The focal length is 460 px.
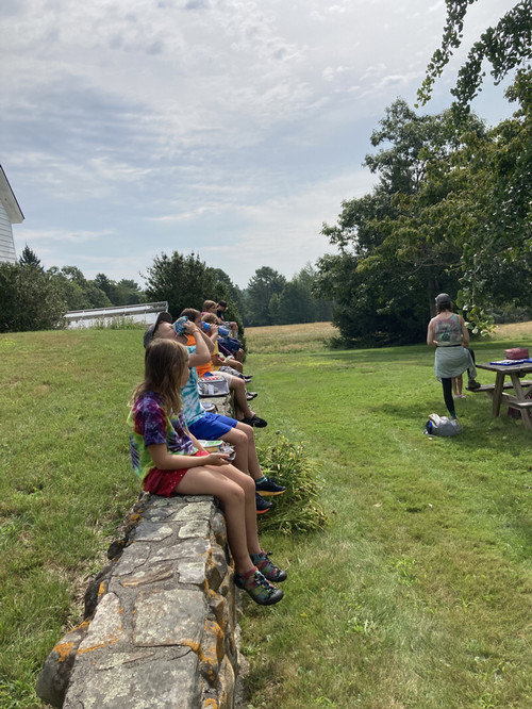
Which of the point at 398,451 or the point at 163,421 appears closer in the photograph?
the point at 163,421

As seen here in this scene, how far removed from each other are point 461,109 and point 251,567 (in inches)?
226

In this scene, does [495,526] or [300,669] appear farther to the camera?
[495,526]

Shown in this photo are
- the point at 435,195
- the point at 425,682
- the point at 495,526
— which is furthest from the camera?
the point at 435,195

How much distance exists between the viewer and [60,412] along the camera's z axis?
21.1 feet

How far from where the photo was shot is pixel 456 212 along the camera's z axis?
8.30m

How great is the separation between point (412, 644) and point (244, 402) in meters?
3.82

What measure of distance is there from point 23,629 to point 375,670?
194 cm

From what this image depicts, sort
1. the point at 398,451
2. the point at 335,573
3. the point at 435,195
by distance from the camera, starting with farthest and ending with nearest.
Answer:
the point at 435,195
the point at 398,451
the point at 335,573

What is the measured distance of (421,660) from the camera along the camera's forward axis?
2518mm

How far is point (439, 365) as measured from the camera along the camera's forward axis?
7203mm

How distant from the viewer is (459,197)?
940 centimetres

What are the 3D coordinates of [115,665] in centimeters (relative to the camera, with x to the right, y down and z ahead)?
(-50, 104, 153)

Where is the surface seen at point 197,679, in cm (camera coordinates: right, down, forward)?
(-23, 107, 151)

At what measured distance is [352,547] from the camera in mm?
3740

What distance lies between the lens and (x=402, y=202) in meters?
12.5

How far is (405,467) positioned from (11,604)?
4.26 m

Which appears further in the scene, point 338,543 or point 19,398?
point 19,398

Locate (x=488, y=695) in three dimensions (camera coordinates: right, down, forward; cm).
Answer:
(111, 169, 227)

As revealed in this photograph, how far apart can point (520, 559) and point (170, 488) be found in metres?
2.70

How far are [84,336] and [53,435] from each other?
28.9 ft

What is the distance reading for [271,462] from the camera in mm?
4613

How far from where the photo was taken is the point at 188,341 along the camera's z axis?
532cm
